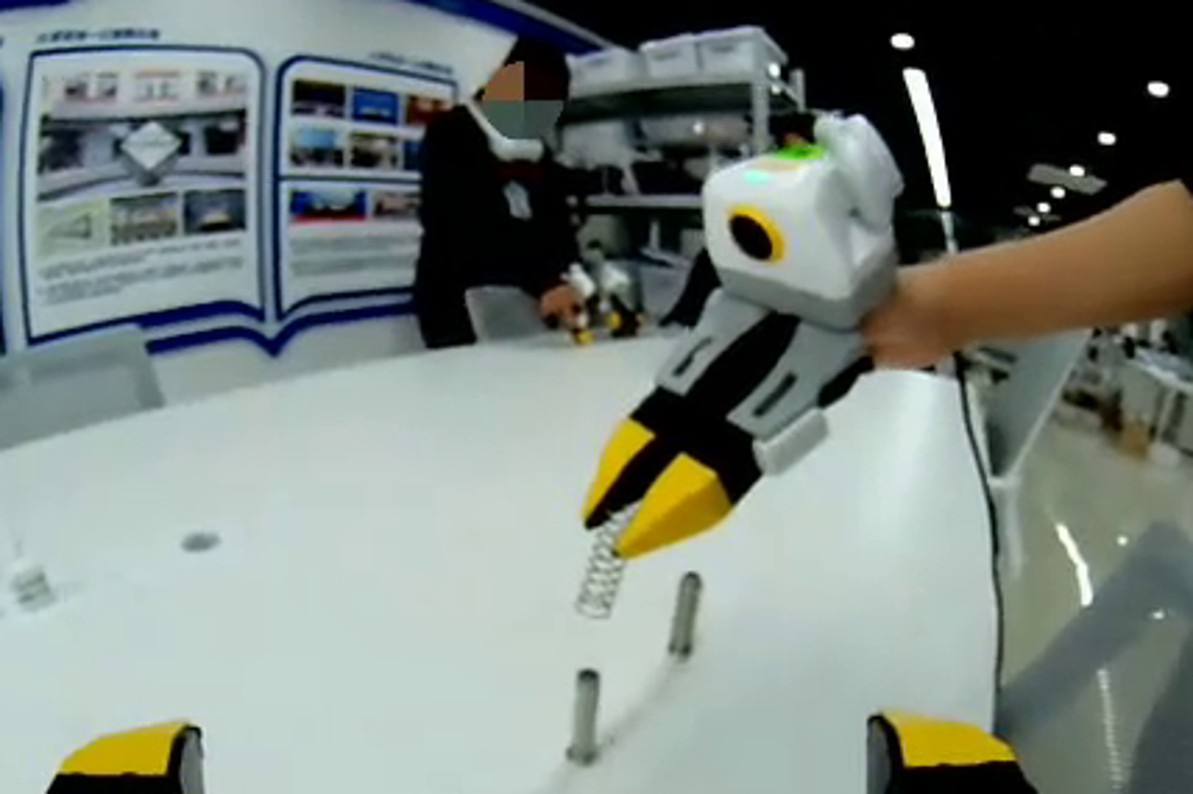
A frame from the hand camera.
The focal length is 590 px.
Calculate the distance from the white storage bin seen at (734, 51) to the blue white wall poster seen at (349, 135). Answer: About 165.8 cm
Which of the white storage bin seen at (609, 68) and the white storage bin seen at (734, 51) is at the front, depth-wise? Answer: The white storage bin seen at (734, 51)
